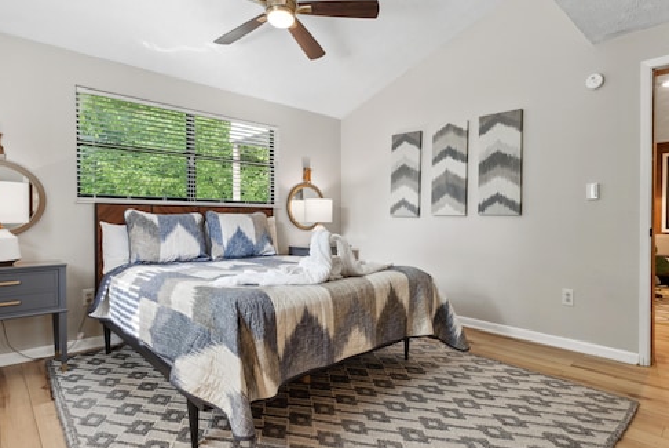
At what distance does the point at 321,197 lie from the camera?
4740 millimetres

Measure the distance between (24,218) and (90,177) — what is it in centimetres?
75

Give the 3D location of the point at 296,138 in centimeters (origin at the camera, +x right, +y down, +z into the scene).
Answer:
(-43, -100, 459)

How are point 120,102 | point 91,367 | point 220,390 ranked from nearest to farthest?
point 220,390 < point 91,367 < point 120,102

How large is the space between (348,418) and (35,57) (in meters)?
3.36

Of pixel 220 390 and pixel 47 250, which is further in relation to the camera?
pixel 47 250

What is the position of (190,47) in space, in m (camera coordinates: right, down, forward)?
(-1.20, -1.48, 3.38)

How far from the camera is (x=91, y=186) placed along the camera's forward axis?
3.31m

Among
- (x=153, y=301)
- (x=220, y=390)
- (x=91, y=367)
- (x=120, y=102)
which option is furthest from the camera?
(x=120, y=102)

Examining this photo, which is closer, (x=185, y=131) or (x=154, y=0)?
(x=154, y=0)

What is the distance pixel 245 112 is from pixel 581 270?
3.49 meters

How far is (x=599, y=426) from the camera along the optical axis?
1.79 m

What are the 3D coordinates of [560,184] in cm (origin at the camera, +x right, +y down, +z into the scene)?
(181, -32, 296)

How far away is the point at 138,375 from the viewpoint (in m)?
2.61

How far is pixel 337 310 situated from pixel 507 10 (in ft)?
9.94

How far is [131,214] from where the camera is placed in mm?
3120

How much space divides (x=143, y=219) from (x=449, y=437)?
262cm

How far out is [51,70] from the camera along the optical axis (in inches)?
122

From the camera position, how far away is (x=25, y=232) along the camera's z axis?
3.00m

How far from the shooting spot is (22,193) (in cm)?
261

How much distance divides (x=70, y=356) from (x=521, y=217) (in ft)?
12.2

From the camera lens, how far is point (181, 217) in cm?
328

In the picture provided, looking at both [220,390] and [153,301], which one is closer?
[220,390]
